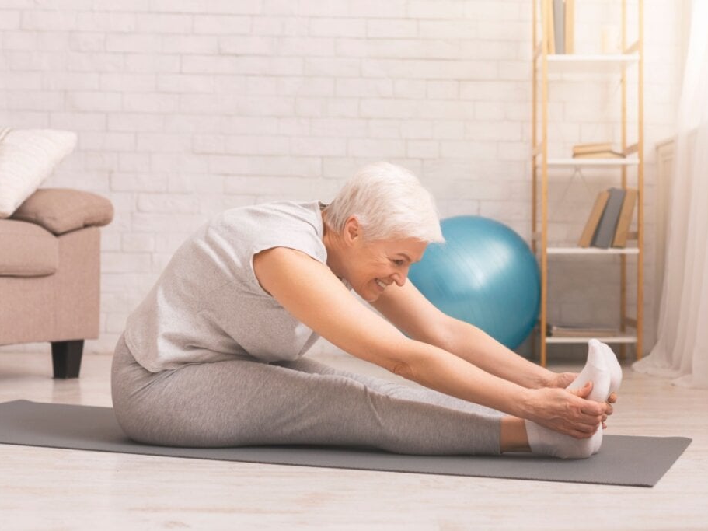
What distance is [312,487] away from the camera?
1662 millimetres

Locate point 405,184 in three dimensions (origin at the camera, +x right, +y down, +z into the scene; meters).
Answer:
(0.10, -0.15, 1.86)

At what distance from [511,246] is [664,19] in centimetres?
131

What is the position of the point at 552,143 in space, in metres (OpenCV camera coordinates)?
(0.85, -0.52, 4.24)

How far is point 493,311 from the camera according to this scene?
359 centimetres

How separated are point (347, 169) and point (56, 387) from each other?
5.37ft

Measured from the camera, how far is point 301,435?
6.51ft

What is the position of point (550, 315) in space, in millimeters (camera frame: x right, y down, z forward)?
(841, 213, 4250)

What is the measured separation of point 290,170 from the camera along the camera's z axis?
13.9 feet

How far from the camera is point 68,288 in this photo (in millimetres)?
3332

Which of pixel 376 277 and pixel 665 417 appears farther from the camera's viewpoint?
pixel 665 417

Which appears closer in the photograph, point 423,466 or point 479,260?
point 423,466

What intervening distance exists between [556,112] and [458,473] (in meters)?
2.75

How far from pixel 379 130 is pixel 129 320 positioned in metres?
2.35

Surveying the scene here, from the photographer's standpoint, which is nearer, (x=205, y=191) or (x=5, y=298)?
(x=5, y=298)

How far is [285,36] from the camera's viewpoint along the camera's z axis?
424 cm

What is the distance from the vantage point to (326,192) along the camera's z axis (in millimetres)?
4254

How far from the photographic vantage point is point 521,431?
1.89m

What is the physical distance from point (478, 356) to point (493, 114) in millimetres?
2308

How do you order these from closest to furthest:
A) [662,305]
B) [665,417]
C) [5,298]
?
1. [665,417]
2. [5,298]
3. [662,305]

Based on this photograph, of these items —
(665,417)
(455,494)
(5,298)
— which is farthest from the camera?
(5,298)

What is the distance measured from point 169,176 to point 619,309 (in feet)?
6.58

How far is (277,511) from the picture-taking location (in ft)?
4.92
